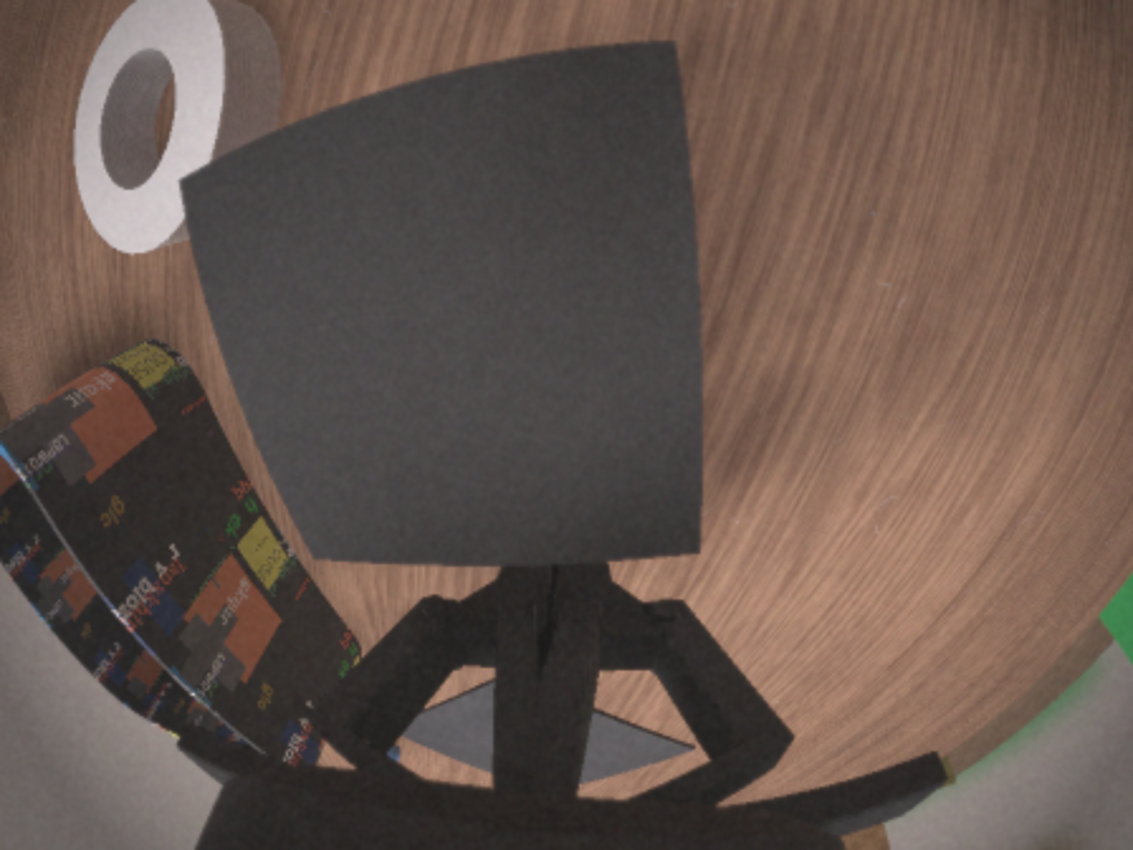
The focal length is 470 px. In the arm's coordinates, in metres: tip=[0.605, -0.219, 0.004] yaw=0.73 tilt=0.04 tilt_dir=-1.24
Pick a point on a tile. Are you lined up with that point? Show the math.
Tile: pixel (471, 737)
Spot straight below the gripper: (564, 512)
Offset right in the image ≈ -0.052 m
Offset up in the image ≈ -0.142 m
Image right, in the arm's axes = (cos(yaw), sin(yaw)) = (cos(0.73), sin(0.73)) = (0.745, 0.667)
Image up, in the arm's axes = (-sin(yaw), cos(yaw)) = (-0.667, 0.745)
Move = offset right × image right + offset up × image up = -0.052 × (0.745, 0.667) + (-0.142) × (-0.667, 0.745) = (0.056, -0.140) m
Target = tip + move = (0.605, -0.219) + (0.056, -0.140) = (0.661, -0.359) m
Length of the move = √(0.056² + (-0.140)²) = 0.151 m
Lined up (within 0.02 m)? 0.151 ≥ 0.02, so no
